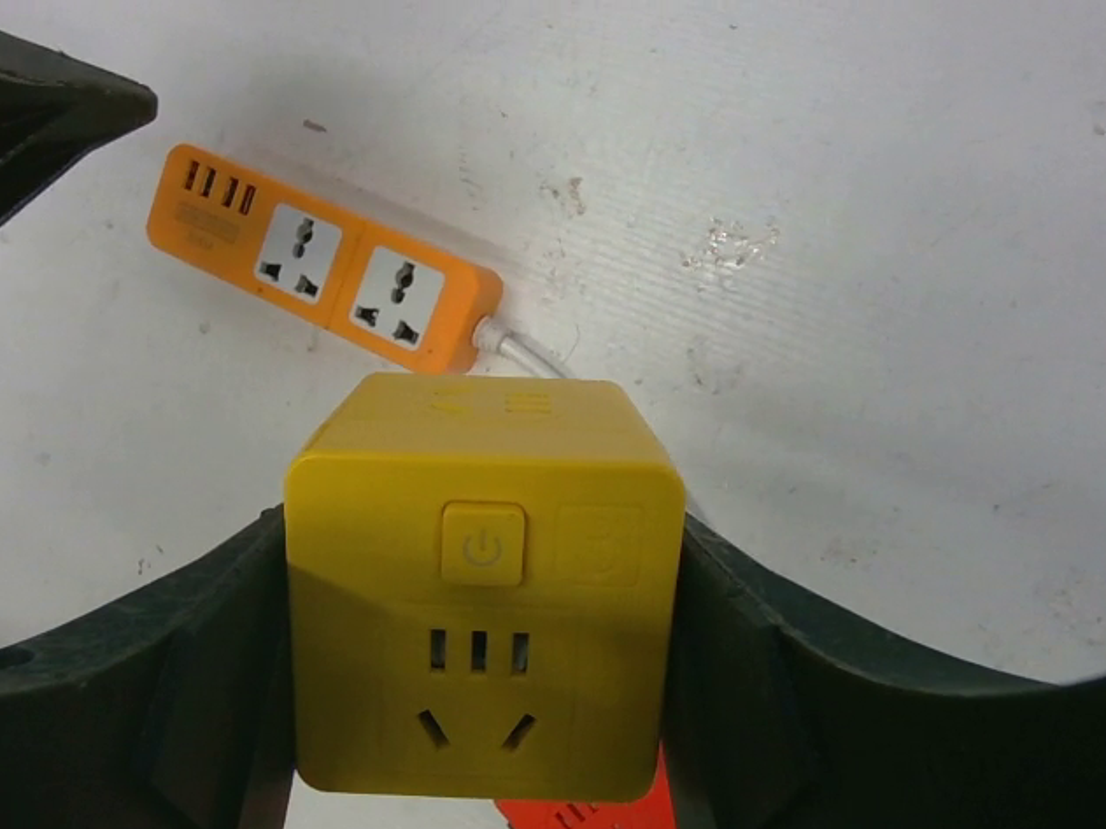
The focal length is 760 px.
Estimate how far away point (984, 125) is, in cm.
26.9
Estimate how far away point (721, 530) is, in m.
0.306
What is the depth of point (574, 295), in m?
0.318
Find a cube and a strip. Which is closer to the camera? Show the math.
Cube: at (486, 579), depth ≈ 10.8 cm
Strip: at (319, 255), depth ≈ 31.6 cm
Compare the depths: 10.8 < 31.6
Closer to the camera: cube
